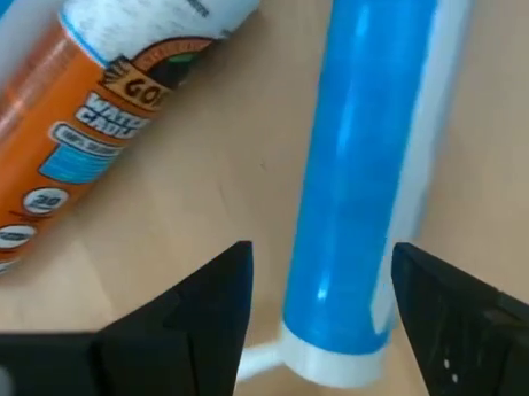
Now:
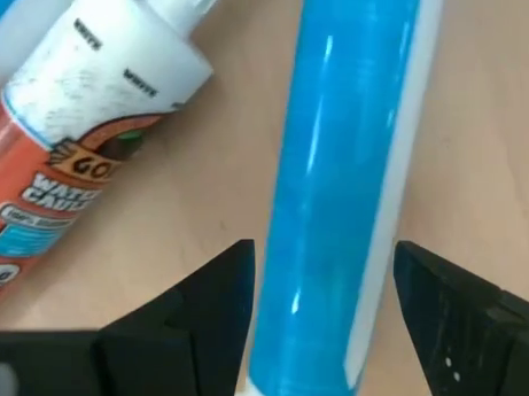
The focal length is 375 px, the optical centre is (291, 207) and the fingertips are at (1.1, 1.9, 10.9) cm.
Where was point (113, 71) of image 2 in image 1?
out of view
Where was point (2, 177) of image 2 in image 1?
[58, 94]
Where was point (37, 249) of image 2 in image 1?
[85, 176]
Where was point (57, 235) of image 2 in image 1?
[105, 164]
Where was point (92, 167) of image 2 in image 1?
[142, 90]
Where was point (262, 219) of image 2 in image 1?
[299, 163]
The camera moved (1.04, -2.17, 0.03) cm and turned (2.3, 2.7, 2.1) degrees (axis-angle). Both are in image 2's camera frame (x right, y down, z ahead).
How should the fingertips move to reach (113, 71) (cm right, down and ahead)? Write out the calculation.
Same point in image 1: out of view, so can't triangulate
Estimated depth ~ 12.3 cm
Right of the camera = (x - centre x) * depth / focal length = (113 - 291) * 12.3 / 375 = -5.8 cm
Down from the camera = (y - centre y) * depth / focal length = (71 - 207) * 12.3 / 375 = -4.5 cm
Offset = (right, down, depth) - fingertips = (-5.8, -4.5, 12.3) - (1.1, 1.9, 10.9) = (-6.9, -6.4, 1.4) cm
Between the fingers? no
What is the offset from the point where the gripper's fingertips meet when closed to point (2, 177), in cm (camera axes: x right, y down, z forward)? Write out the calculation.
Same point in image 1: (58, 94)
Lens distortion: small
Corrected for the turn = (58, 94) rotated by (-2.3, -2.7, -2.1) degrees = (32, 116)
Shift in y = 116 - 177 = -61 px
Pixels from centre = 116 - 207 = -91 px
Depth = (focal length * move down - pixels from centre * move ahead) / shift = (375 * (-2.17) - (-91) * 0.03) / (-61) = (-813.75 - (-2.73)) / (-61) = -811.02 / (-61) = 13.3 cm
Right of the camera ~ -10.4 cm
Down from the camera ~ -1.1 cm
Offset = (right, down, depth) - fingertips = (-10.4, -1.1, 13.3) - (1.1, 1.9, 10.9) = (-11.5, -3.0, 2.4) cm
Between the fingers? no
